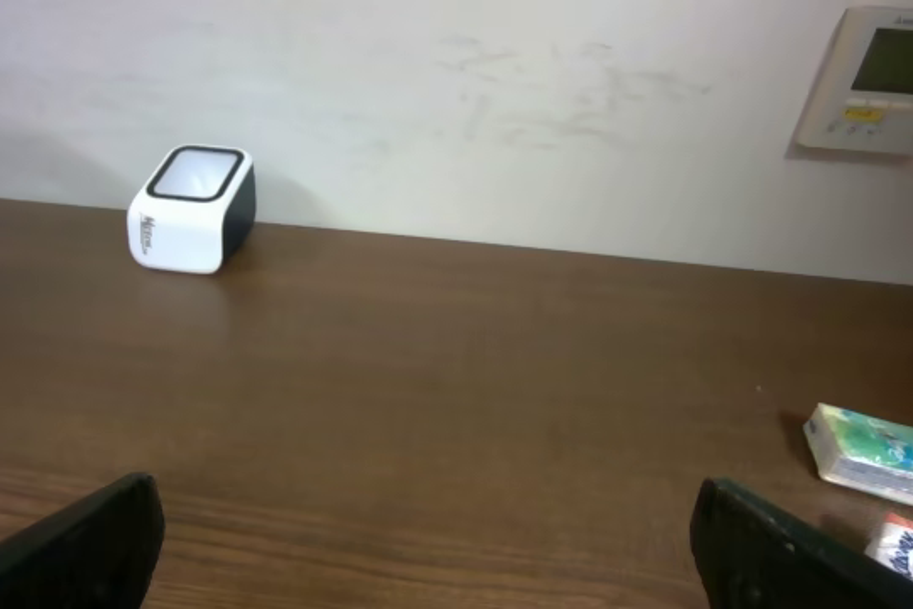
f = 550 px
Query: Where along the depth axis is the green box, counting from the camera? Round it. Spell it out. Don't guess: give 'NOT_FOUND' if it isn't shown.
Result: Thirty-two centimetres
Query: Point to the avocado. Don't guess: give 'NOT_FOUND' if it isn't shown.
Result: NOT_FOUND
